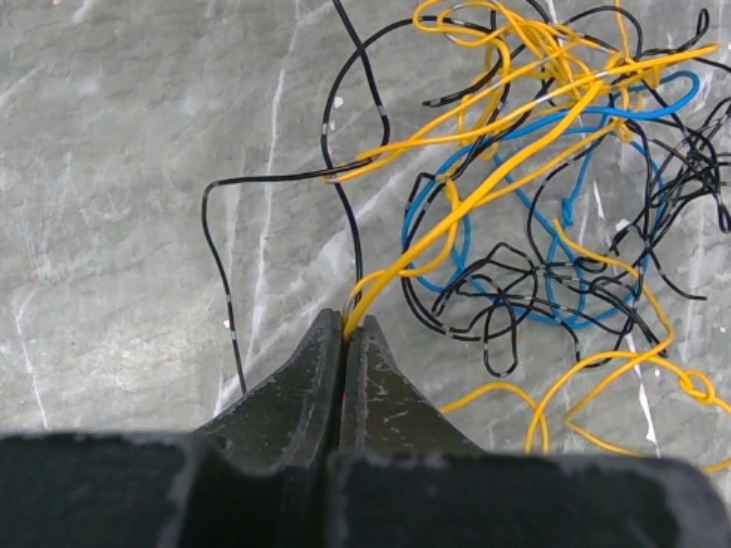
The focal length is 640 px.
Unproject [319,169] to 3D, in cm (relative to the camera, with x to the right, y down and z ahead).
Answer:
(-1.8, -4.0, 24.6)

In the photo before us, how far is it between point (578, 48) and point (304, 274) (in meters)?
0.15

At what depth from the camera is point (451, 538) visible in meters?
0.03

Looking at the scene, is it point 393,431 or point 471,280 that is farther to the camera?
point 471,280

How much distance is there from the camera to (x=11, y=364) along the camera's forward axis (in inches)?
8.67

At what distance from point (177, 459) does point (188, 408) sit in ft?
0.67

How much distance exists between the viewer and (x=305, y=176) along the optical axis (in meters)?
0.24

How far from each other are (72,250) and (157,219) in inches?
1.21

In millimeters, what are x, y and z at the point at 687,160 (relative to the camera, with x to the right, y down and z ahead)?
(140, -50, 273)

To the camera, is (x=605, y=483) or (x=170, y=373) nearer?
(x=605, y=483)

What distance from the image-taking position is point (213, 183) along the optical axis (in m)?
0.24

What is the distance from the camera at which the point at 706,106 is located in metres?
0.28

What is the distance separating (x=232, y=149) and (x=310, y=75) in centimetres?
4.3

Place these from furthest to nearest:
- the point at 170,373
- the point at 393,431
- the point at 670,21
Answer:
the point at 670,21
the point at 170,373
the point at 393,431

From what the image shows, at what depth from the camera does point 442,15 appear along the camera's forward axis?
0.26m

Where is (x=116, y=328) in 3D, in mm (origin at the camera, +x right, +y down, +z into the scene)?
(-87, 19, 227)

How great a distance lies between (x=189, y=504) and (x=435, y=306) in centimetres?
21.5

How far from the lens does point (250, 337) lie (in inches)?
9.23

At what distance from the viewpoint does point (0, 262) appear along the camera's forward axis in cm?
22.3

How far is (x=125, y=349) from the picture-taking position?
0.23 metres

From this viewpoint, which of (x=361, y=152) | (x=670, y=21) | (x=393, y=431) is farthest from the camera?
(x=670, y=21)

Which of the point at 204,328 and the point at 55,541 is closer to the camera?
the point at 55,541

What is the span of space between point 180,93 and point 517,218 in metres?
0.14
